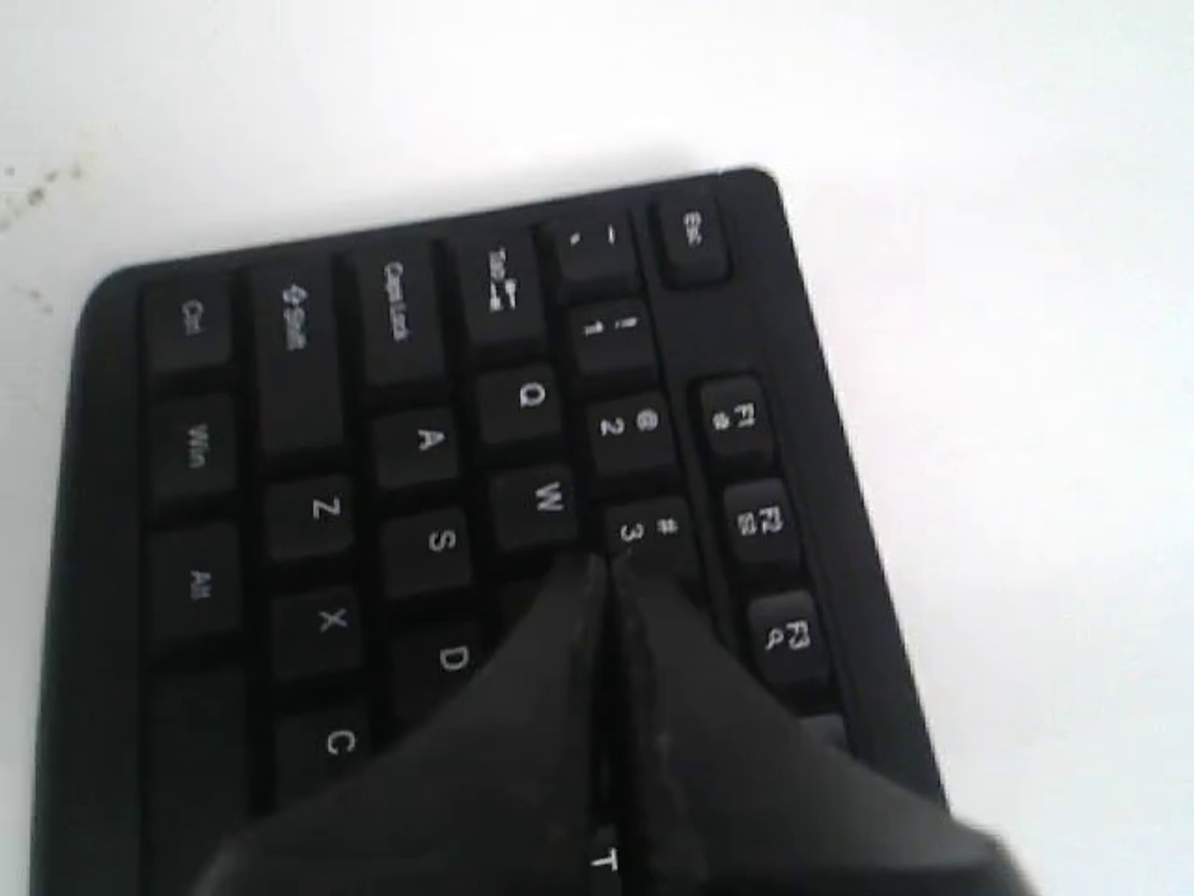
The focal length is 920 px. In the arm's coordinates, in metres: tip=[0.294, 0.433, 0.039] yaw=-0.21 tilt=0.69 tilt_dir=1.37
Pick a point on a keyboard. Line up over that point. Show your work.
Keyboard: at (338, 447)
Spot straight below the gripper: (597, 689)
Offset right in the image: about -0.047 m
Offset up in the image: about 0.039 m
Image right, in the arm's axes = (cos(yaw), sin(yaw)) = (cos(-0.21), sin(-0.21)) = (0.978, -0.208)
Image up, in the arm's axes = (-sin(yaw), cos(yaw)) = (0.208, 0.978)
Move = offset right * image right + offset up * image up = -0.047 * (0.978, -0.208) + 0.039 * (0.208, 0.978) = (-0.038, 0.048) m
New position = tip + move = (0.294, 0.433) + (-0.038, 0.048) = (0.256, 0.481) m
Length of the move = sqrt((-0.038)^2 + 0.048^2) = 0.061 m
Already lined up (within 0.02 m)? 0.061 >= 0.02, so no
